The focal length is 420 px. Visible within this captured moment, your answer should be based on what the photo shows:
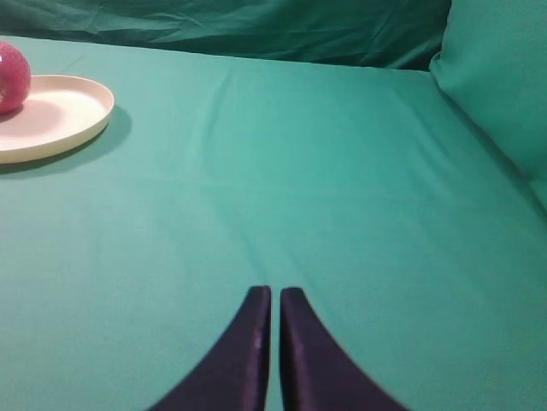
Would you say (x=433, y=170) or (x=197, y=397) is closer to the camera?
(x=197, y=397)

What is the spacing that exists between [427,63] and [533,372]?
1.812ft

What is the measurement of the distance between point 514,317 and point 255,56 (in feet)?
1.778

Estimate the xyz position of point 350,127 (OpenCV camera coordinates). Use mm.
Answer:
(94, -85, 505)

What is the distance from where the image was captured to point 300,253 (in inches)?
12.98

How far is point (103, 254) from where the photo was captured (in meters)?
0.316

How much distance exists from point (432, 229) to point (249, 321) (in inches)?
11.88

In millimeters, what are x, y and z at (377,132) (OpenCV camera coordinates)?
(124, -78, 499)

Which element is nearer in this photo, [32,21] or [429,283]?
[429,283]

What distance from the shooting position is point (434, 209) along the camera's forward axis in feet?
1.264

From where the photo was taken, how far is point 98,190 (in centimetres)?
37.6

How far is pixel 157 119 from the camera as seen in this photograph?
1.610 feet

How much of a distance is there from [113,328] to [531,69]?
442 mm

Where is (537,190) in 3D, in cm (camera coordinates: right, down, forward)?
(25.0, -0.8, 40.2)

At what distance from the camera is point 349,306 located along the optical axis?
292mm

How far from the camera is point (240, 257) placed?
1.058 feet

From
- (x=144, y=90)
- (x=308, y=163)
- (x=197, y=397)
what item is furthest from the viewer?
(x=144, y=90)

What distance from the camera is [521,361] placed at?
10.45 inches

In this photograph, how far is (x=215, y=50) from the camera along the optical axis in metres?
0.685

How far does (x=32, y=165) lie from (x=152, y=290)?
0.201 m

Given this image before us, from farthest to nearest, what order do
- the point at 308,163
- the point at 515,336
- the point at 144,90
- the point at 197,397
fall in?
the point at 144,90 > the point at 308,163 > the point at 515,336 > the point at 197,397

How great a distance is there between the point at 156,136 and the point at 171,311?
0.235 metres

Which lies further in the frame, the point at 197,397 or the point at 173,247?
the point at 173,247
